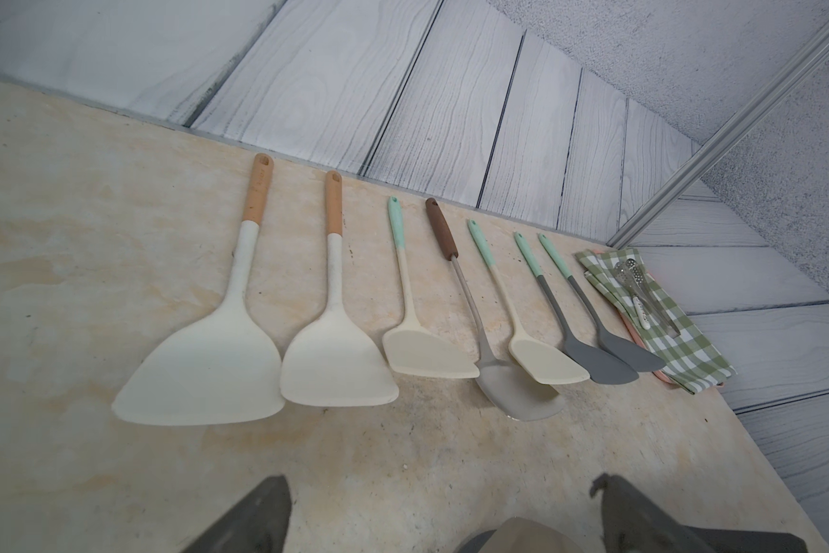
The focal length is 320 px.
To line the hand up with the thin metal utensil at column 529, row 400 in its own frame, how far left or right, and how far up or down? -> The gripper should go 10.4 centimeters right and 15.9 centimeters down.
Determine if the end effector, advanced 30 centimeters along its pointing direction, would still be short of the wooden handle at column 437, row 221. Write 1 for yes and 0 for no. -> 1
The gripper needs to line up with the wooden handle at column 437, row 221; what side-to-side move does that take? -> Should be 0.6 centimeters right.
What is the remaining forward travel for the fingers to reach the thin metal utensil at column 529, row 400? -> Something like 20.6 centimeters.
